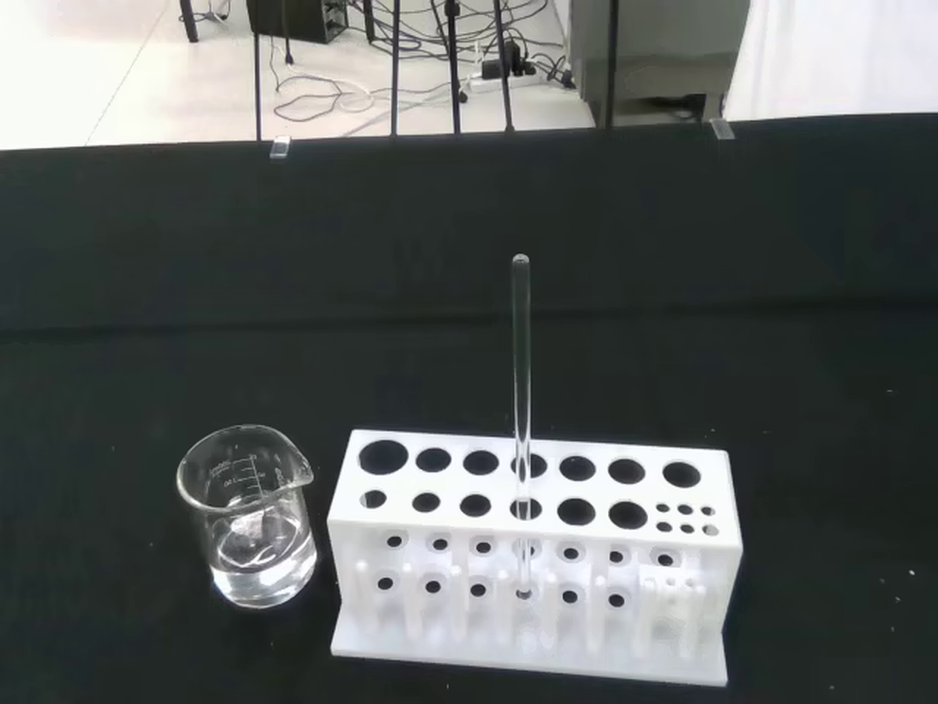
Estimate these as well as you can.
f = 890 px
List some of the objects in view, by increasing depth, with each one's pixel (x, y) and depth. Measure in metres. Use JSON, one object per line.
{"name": "glass stirring rod", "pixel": [521, 266], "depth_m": 0.410}
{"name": "white test tube rack", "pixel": [626, 563], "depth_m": 0.500}
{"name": "glass beaker", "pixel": [244, 484], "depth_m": 0.570}

